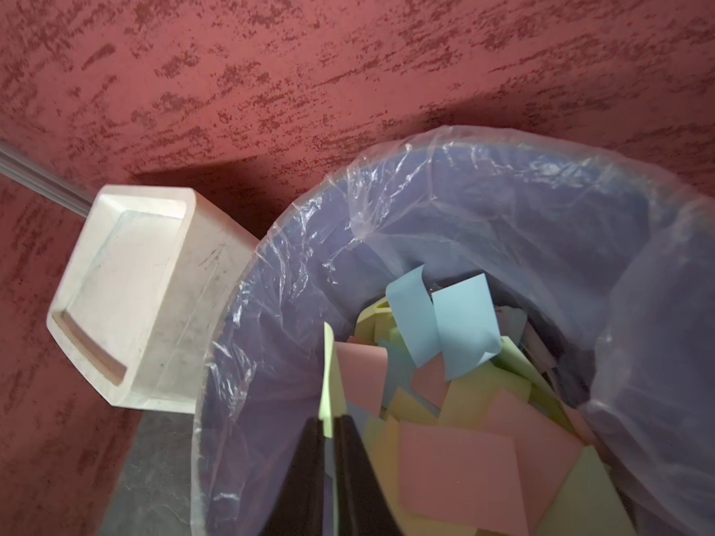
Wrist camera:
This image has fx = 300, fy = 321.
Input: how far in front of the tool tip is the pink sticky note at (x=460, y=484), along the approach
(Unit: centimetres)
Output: That'd be 4.8 centimetres.
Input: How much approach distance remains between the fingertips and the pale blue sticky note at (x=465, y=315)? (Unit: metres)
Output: 0.142 metres.
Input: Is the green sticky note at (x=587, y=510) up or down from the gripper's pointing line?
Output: In gripper coordinates, pointing straight at the green sticky note at (x=587, y=510) requires the gripper to move down.
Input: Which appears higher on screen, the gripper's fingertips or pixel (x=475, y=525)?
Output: The gripper's fingertips are higher in the 2D image.
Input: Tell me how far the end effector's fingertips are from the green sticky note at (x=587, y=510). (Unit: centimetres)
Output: Around 18.1 centimetres, I'd say.
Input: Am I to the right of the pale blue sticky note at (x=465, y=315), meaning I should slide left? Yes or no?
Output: no
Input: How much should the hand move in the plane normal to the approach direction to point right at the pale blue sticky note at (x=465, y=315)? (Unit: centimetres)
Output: You'd move 11.4 centimetres to the right and 5.8 centimetres down.
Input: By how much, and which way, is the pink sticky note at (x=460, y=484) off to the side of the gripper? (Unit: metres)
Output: Should be 0.083 metres to the right.
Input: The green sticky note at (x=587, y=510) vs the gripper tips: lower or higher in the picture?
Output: In the picture, the green sticky note at (x=587, y=510) appears lower than the gripper tips.
